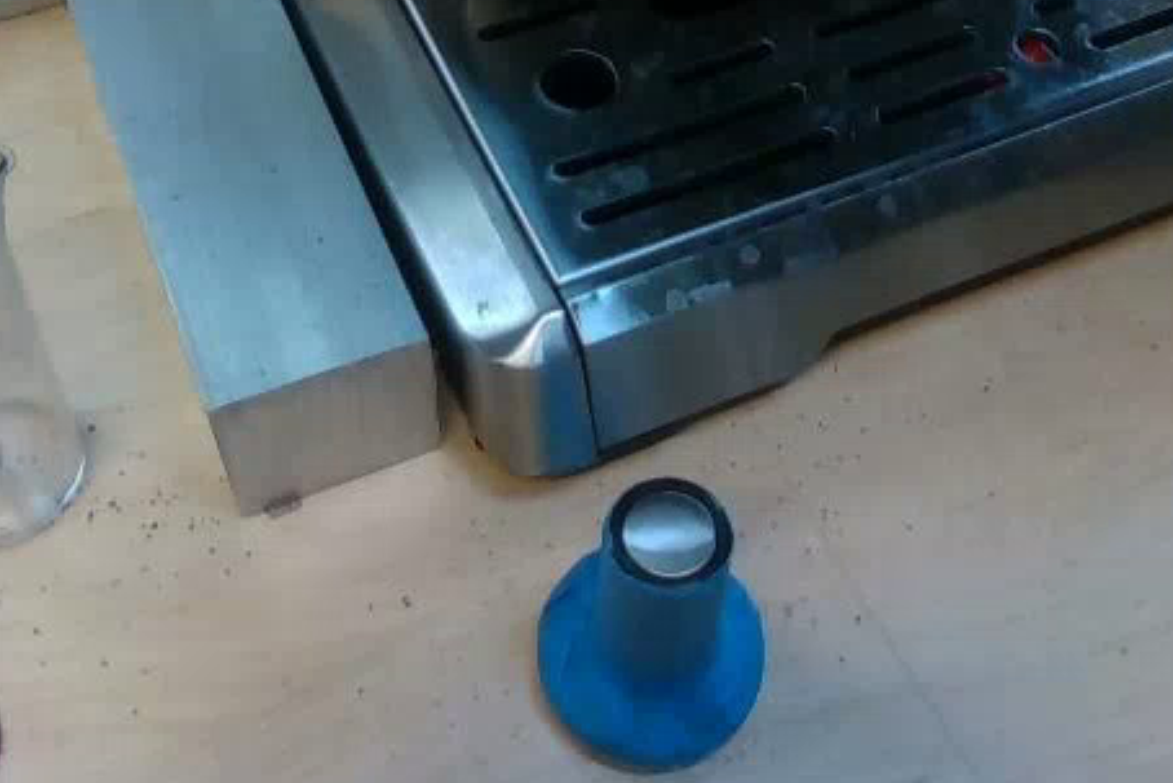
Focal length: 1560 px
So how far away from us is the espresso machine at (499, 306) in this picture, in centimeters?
About 34.4 centimeters from the camera.
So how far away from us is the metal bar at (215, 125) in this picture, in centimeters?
About 37.5 centimeters from the camera.
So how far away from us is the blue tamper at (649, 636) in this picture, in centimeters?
About 31.0 centimeters from the camera.
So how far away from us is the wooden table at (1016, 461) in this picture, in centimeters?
About 39.0 centimeters from the camera.
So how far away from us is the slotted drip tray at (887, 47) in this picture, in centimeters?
About 39.1 centimeters from the camera.
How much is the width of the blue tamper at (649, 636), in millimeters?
49 millimeters wide.
